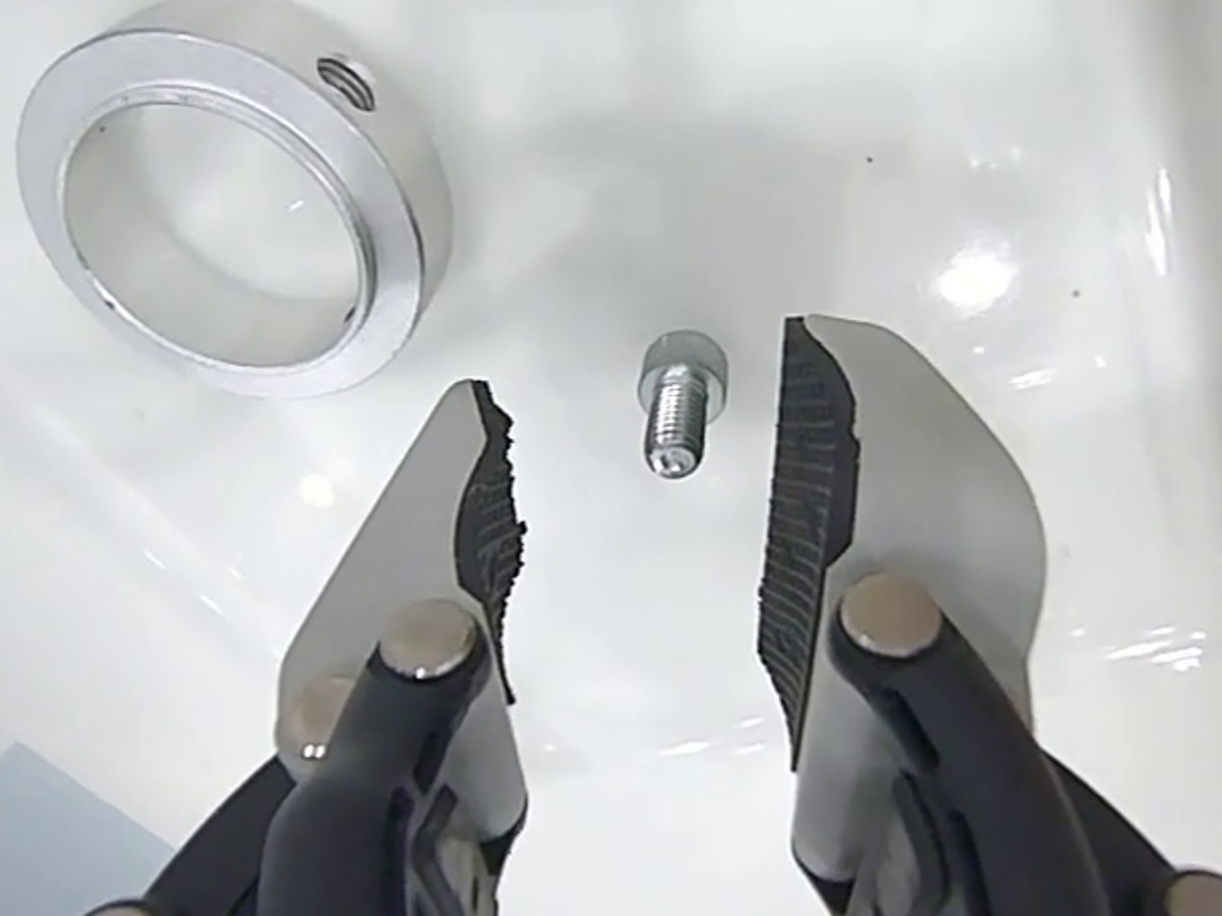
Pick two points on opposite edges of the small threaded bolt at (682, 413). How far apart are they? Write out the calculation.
Physical span ≈ 2.1 cm
Endpoints: (682, 333), (682, 476)
Span in the image = 476 - 333 = 143 px
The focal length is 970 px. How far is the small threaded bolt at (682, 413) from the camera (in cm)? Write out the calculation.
Distance from the camera = focal length · physical span / span in the image = 970 · 2.1 / 143 = 14.2 cm
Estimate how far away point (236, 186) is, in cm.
12.6
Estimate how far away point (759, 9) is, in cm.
10.8
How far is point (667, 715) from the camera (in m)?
0.198
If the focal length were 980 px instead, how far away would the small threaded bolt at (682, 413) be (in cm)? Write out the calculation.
Distance from the camera = focal length · physical span / span in the image = 980 · 2.1 / 143 = 14.4 cm
